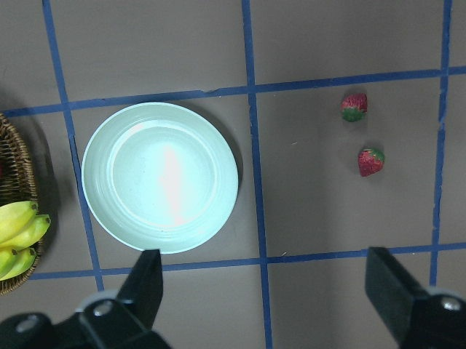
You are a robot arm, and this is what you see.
**Should the gripper head right in the camera's view if it wants to get sideways closer to the strawberry at x=354, y=103?
A) yes
B) no**
A

**Imagine arms parked at each side of the frame. Which arm, left or right, would need to stretch more to reach the strawberry at x=354, y=103?
A) right
B) left**
B

